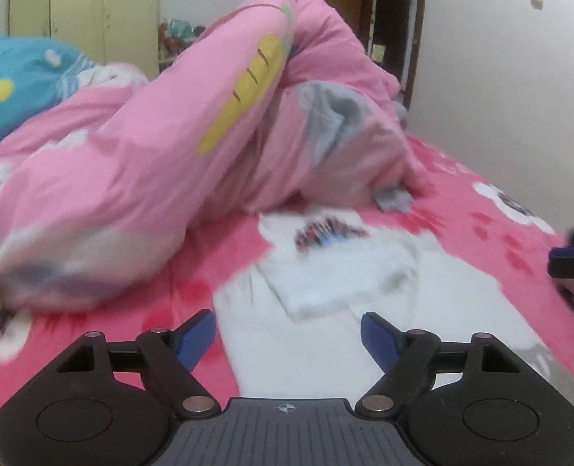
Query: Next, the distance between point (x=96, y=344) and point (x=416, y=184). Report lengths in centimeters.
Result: About 62.8 centimeters.
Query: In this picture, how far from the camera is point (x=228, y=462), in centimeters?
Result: About 4.2 centimeters.
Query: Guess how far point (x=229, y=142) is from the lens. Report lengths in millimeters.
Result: About 376 millimeters.
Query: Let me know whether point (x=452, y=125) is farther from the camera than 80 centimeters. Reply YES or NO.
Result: YES.
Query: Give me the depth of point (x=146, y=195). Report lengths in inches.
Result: About 11.6 inches.
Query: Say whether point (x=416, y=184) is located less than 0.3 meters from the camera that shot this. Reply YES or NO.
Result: NO.
